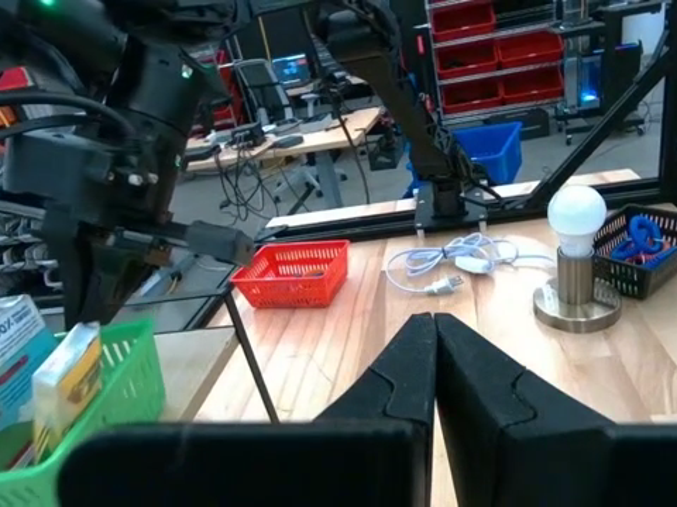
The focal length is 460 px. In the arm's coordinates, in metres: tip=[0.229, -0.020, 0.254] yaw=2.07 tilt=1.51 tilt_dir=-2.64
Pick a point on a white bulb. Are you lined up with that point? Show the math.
White bulb: at (578, 204)
Where the gripper would land if lowered vertically: below the image
Error right in the image ≈ 0.165 m
Error up in the image ≈ 0.363 m
Image right, in the arm's axes = (cos(yaw), sin(yaw)) = (cos(2.07), sin(2.07)) = (-0.479, 0.878)
Image up, in the arm's axes = (-sin(yaw), cos(yaw)) = (-0.878, -0.479)
Move = error right · image right + error up · image up = 0.165 · (-0.479, 0.878) + 0.363 · (-0.878, -0.479) = (-0.398, -0.029) m
Goal = tip + move = (0.229, -0.020) + (-0.398, -0.029) = (-0.169, -0.049) m
Length of the move = √((-0.398)² + (-0.029)²) = 0.399 m
Lined up (within 0.02 m)? 0.399 ≥ 0.02, so no
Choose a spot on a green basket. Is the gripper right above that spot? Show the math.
Green basket: at (127, 402)
Where the gripper would land if lowered vertically: below the image
Error right in the image ≈ -0.194 m
Error up in the image ≈ 0.126 m
Image right, in the arm's axes = (cos(yaw), sin(yaw)) = (cos(2.07), sin(2.07)) = (-0.479, 0.878)
Image up, in the arm's axes = (-sin(yaw), cos(yaw)) = (-0.878, -0.479)
Move = error right · image right + error up · image up = -0.194 · (-0.479, 0.878) + 0.126 · (-0.878, -0.479) = (-0.018, -0.231) m
Goal = tip + move = (0.229, -0.020) + (-0.018, -0.231) = (0.211, -0.251) m
Length of the move = √((-0.018)² + (-0.231)²) = 0.232 m
Lined up (within 0.02 m)? 0.232 ≥ 0.02, so no
